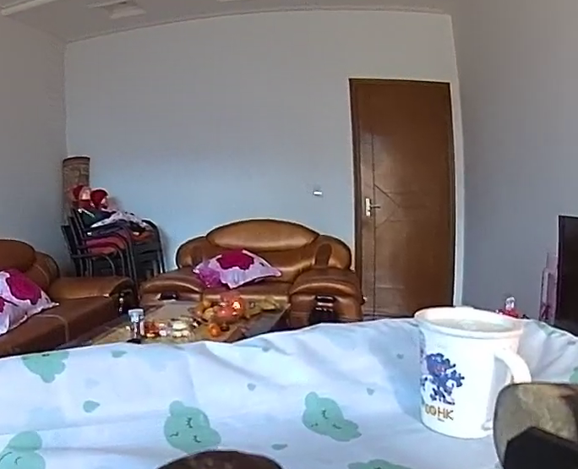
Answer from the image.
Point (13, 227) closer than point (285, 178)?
Yes
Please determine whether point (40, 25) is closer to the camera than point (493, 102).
No
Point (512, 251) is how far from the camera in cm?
About 326cm
